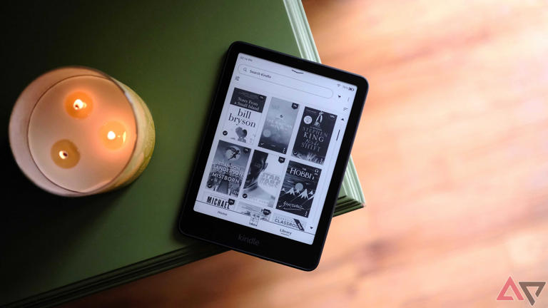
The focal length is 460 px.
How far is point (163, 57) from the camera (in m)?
0.400
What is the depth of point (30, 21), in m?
0.394
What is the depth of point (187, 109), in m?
0.401
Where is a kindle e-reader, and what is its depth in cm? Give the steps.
Pixel: (272, 155)
Edge pixels: (245, 252), (300, 59)
Apparent span = √((300 - 245)² + (252 - 59)²) = 201 px
True span ≈ 17.5 cm
Distance from the camera = focal length · true span / apparent span = 460 · 17.5 / 201 = 40.0 cm
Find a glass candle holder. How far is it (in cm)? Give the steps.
Pixel: (80, 132)
Edge pixels: (9, 122), (153, 143)
Apparent span = √((153 - 9)² + (143 - 122)²) = 146 px
True span ≈ 11.0 cm
Distance from the camera = focal length · true span / apparent span = 460 · 11.0 / 146 = 34.7 cm
